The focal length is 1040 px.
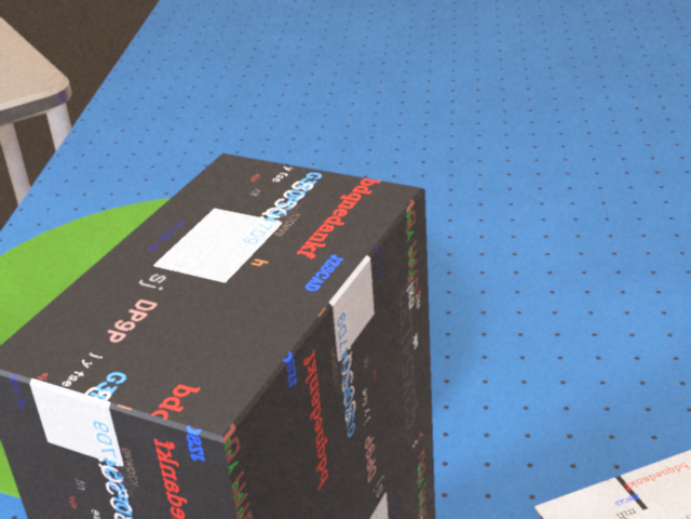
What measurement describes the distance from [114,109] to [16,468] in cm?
53.0

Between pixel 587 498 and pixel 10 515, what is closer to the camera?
pixel 587 498

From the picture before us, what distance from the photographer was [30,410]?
0.220 meters

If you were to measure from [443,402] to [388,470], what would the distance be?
173mm

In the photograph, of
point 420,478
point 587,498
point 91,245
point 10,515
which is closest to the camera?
point 420,478

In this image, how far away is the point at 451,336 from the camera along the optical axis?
494mm

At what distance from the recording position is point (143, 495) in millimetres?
218

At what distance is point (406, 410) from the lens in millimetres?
290

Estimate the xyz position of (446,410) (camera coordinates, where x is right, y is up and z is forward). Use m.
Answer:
(0.044, -0.066, 0.451)

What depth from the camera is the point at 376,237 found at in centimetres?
25.0

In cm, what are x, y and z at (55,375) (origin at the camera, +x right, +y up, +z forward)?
(-6.0, -2.4, 21.5)

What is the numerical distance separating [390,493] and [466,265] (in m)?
0.264

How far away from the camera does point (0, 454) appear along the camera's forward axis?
1.399ft

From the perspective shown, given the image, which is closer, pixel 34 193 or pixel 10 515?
pixel 10 515

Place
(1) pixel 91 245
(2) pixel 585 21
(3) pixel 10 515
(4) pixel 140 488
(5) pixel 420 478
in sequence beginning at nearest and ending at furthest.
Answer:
(4) pixel 140 488
(5) pixel 420 478
(3) pixel 10 515
(1) pixel 91 245
(2) pixel 585 21

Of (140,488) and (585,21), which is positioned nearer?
(140,488)

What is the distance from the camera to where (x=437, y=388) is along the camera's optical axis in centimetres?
46.4

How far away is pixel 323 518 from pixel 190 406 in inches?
2.40

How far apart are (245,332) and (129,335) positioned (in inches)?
1.00

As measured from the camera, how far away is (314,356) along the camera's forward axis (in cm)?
22.6

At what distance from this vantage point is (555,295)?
51.5 cm

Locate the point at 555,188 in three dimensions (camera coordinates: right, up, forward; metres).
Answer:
(0.122, 0.041, 0.601)

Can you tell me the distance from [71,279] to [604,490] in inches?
11.55
